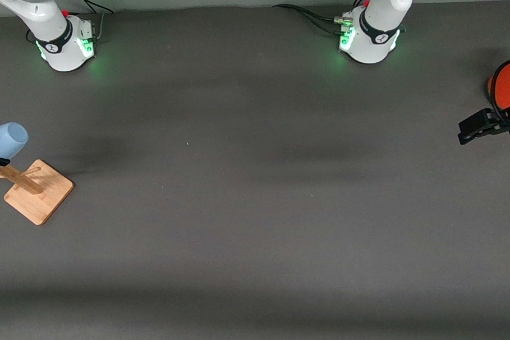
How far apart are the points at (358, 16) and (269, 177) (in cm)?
60.1
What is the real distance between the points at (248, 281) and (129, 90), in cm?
72.1
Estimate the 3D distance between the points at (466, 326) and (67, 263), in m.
1.07
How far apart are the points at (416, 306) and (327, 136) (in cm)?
52.5
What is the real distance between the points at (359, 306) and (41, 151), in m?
1.04
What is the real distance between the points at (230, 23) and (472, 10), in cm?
84.9
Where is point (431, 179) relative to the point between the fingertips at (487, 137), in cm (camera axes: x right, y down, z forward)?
15.5, 8.1, 41.8
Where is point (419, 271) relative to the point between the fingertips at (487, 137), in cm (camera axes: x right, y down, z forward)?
6.7, 32.9, 32.9
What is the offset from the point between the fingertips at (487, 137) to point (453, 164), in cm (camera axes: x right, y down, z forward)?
22.7, 3.7, 43.0
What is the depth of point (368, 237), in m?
1.02
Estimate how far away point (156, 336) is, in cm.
96.1
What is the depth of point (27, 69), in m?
1.27
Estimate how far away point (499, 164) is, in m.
1.08
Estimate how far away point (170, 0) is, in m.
1.33
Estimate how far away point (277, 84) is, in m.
1.21
